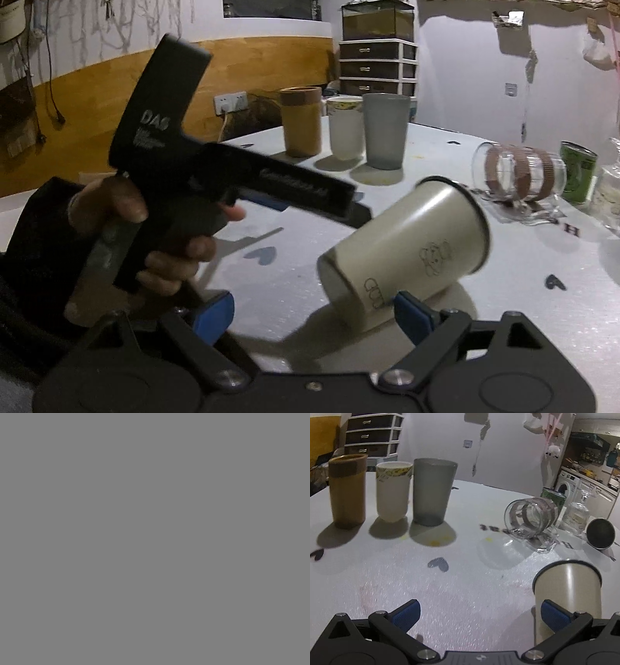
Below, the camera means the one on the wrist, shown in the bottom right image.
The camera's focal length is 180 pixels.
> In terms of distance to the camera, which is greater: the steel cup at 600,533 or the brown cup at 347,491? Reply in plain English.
The steel cup, by depth.
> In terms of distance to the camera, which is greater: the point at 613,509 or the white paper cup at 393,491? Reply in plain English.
The point at 613,509, by depth.
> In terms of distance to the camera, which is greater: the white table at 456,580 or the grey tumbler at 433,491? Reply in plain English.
The grey tumbler, by depth.
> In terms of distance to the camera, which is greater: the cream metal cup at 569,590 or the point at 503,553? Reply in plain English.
The point at 503,553, by depth.
